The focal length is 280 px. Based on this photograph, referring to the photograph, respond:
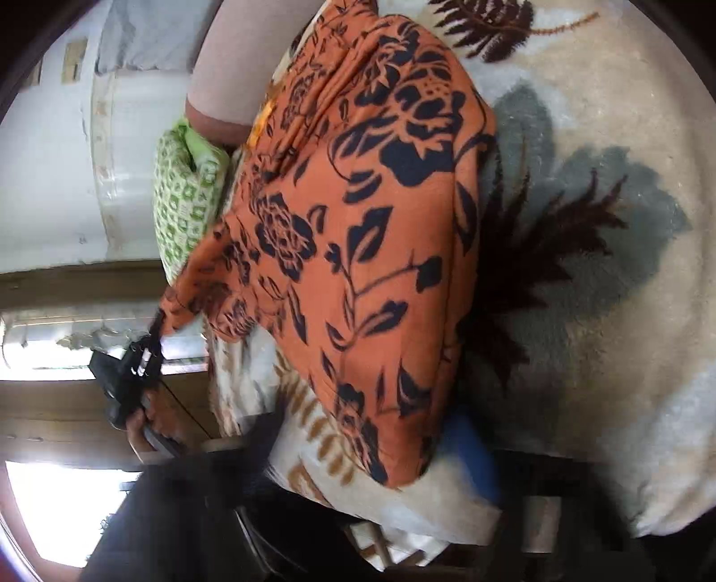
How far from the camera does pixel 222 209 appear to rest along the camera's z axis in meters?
0.65

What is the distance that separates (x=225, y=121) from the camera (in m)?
0.51

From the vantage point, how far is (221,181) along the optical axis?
0.57 metres

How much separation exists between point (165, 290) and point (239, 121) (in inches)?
39.97

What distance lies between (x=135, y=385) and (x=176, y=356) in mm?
959

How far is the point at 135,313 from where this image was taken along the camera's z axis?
102.2 centimetres

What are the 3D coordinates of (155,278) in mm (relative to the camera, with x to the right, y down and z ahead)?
(-1085, -193, 1134)

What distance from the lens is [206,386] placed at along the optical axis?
1119 millimetres

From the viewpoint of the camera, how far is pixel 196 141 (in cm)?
57.8

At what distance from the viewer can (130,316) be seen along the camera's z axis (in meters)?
1.00

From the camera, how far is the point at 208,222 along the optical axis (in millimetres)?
647

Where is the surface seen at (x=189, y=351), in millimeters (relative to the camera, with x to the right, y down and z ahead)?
(-848, 174, 1146)

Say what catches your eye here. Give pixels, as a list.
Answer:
- garment [349, 233]

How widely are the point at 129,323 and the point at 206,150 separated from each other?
969mm
